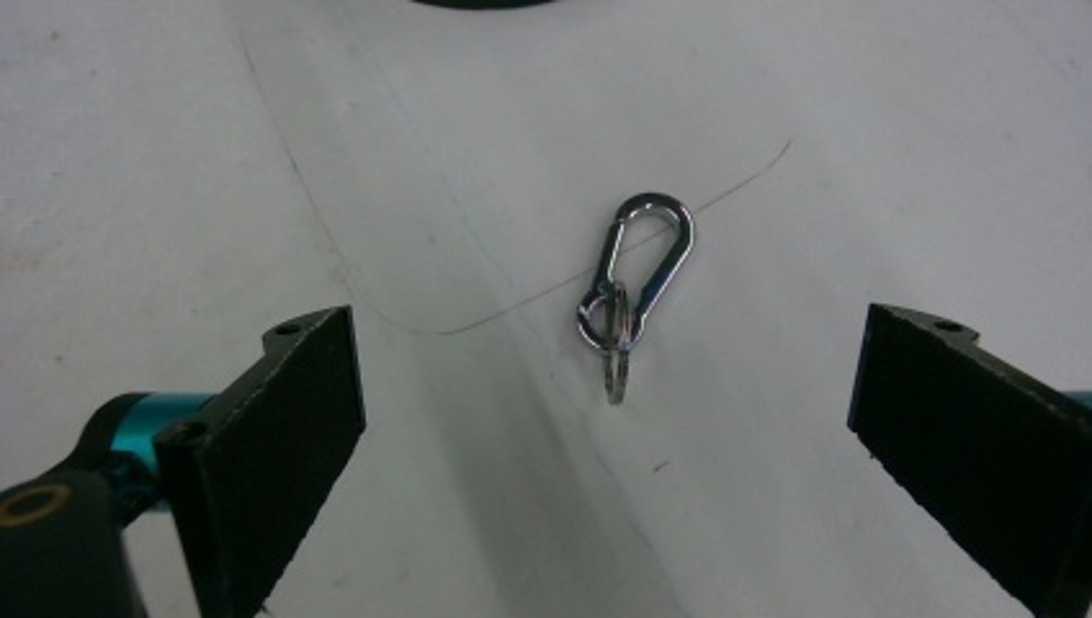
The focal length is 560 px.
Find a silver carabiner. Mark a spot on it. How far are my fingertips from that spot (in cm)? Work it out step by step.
Where the fingertips would meet: at (590, 340), depth ≈ 11.2 cm
Silver carabiner: at (616, 341), depth ≈ 15.0 cm
Ahead = object depth - fingertip depth = 15.0 - 11.2 = 3.8 cm
Right of the fingertips ≈ 1.0 cm
Down from the fingertips ≈ 0.2 cm
Total distance = sqrt(ahead^2 + right^2 + down^2) = sqrt(3.8^2 + 1.0^2 + 0.2^2) = 3.9 cm
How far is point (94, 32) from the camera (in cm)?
18.0
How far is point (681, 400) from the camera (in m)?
0.146
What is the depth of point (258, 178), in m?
0.166
